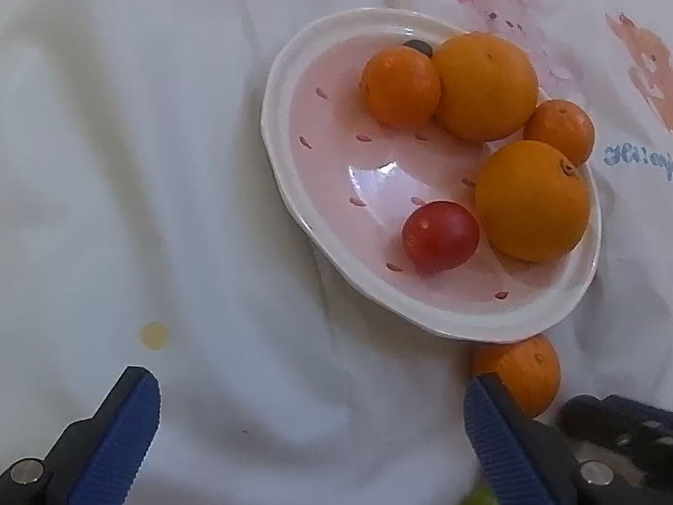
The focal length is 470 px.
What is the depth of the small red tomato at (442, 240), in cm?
21.7
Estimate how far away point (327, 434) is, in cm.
17.8
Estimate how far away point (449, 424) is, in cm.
19.4
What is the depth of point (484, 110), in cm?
22.6
